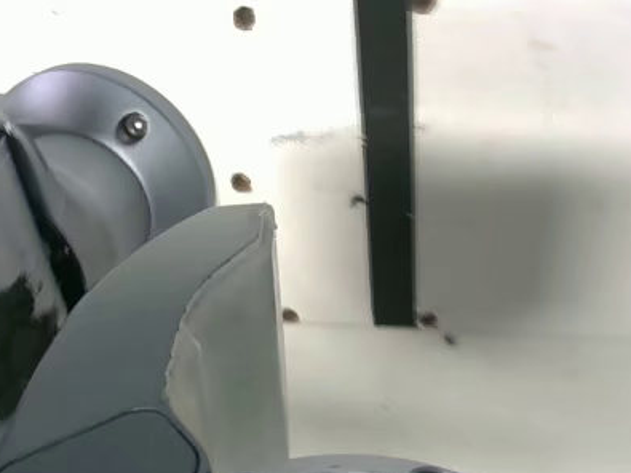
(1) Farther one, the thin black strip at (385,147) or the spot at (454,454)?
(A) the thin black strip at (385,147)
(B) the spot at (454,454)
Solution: (B)
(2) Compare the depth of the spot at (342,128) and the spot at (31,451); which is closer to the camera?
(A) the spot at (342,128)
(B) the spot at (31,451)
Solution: (B)
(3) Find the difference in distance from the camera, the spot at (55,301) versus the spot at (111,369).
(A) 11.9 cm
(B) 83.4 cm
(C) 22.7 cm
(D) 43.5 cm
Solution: (A)
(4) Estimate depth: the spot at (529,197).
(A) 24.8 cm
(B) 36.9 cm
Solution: (A)
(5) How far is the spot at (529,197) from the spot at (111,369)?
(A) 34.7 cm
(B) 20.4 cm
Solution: (B)
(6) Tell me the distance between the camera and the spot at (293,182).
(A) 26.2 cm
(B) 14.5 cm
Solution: (A)
